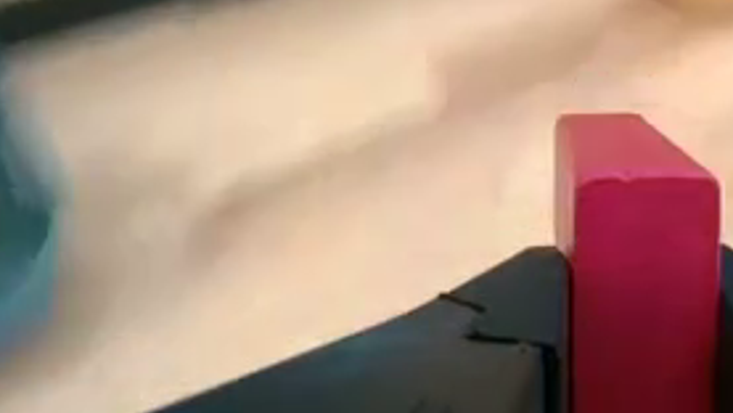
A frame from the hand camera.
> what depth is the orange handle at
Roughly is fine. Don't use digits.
No orange handle visible
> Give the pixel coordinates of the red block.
(639, 281)
